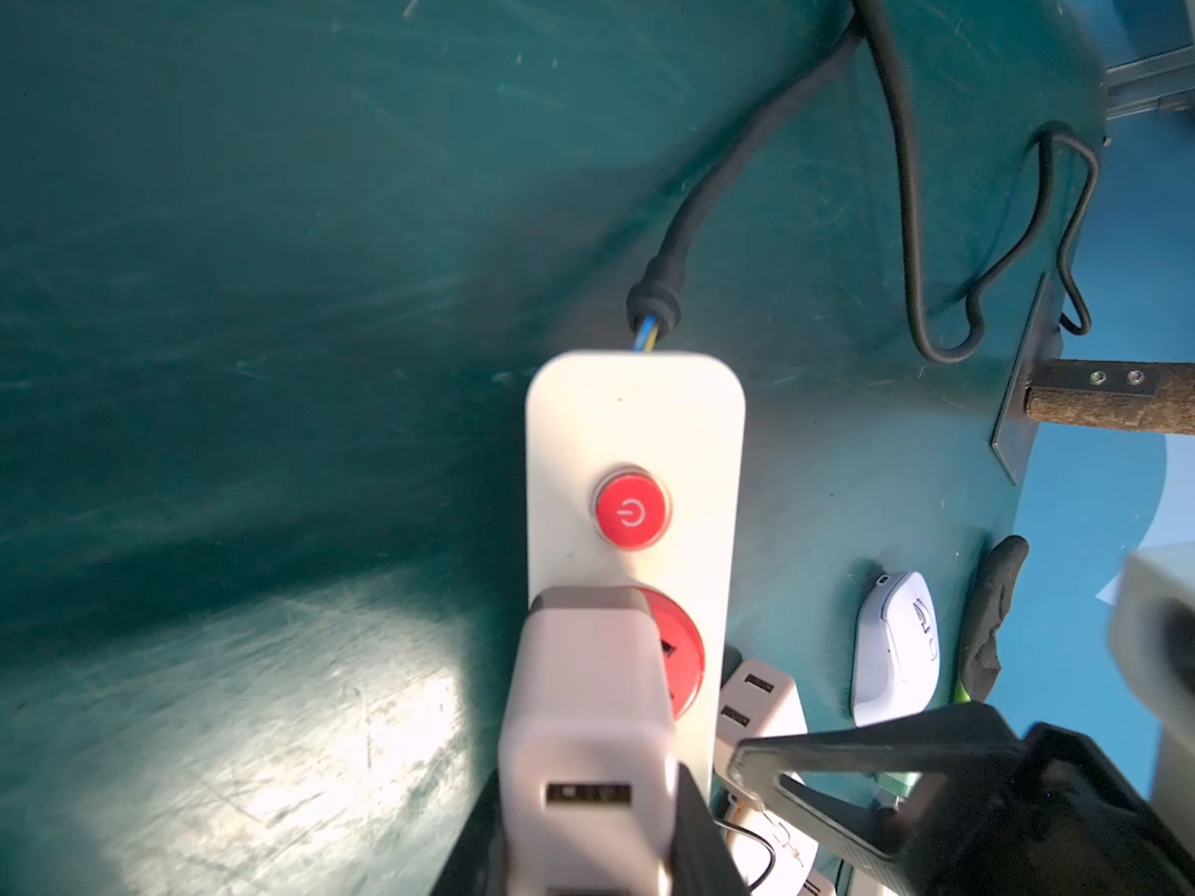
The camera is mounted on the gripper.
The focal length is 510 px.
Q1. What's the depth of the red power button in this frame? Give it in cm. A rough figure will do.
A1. 10

